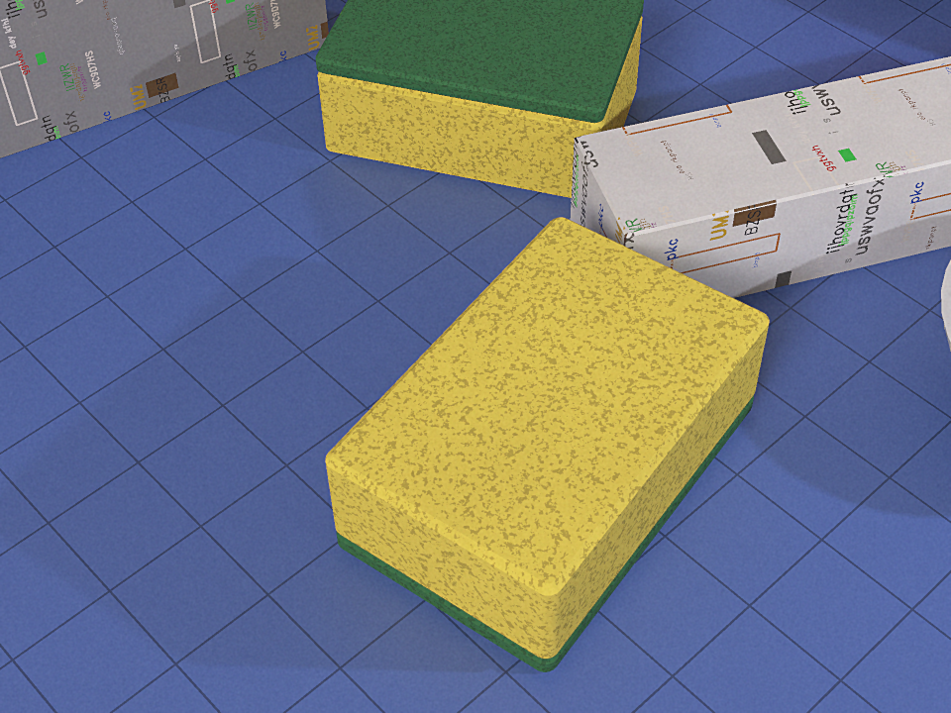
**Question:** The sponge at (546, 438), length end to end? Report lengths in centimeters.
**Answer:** End to end, the sponge at (546, 438) spans about 11.2 cm.

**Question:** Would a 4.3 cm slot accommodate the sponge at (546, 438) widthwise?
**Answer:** no

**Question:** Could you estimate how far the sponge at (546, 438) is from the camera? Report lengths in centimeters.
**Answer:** The sponge at (546, 438) is at a depth of 37.7 cm.

